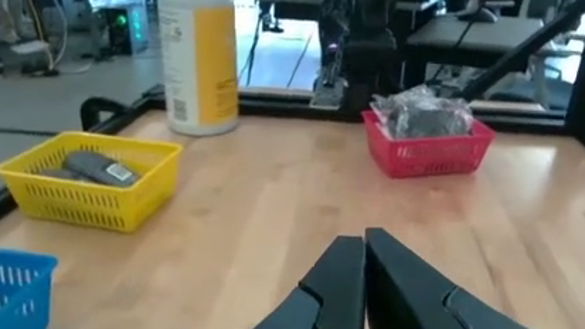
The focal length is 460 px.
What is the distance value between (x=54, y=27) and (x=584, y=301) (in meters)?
5.267

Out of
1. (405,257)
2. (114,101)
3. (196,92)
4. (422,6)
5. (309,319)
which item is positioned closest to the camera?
(309,319)

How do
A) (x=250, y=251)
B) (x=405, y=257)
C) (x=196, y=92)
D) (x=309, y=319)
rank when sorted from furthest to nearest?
(x=196, y=92) → (x=250, y=251) → (x=405, y=257) → (x=309, y=319)

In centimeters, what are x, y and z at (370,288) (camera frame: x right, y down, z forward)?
(1.5, 2.4, 8.8)

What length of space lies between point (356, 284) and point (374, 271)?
0.012m

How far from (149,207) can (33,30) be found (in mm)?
5027

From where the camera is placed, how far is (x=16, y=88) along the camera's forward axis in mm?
3820

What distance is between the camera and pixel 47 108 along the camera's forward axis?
11.174ft

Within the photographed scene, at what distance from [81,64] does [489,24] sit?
13.796 ft

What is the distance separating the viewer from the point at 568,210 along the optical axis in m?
0.514

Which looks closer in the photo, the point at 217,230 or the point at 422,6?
the point at 217,230

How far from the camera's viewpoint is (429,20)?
4.670 ft

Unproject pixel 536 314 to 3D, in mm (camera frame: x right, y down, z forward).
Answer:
(201, 123, 365)

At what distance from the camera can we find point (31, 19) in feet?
15.072

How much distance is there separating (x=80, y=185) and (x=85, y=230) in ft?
0.190

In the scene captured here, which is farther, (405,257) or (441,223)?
(441,223)

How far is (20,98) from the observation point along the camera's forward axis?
3.597 meters

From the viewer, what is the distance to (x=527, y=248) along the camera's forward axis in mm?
447

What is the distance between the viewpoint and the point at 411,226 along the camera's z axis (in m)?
0.485

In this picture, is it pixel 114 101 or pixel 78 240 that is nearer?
pixel 78 240

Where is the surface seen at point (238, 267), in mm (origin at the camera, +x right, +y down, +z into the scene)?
(-48, 94, 422)

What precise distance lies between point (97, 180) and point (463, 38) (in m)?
0.970

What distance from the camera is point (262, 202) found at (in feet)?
1.731
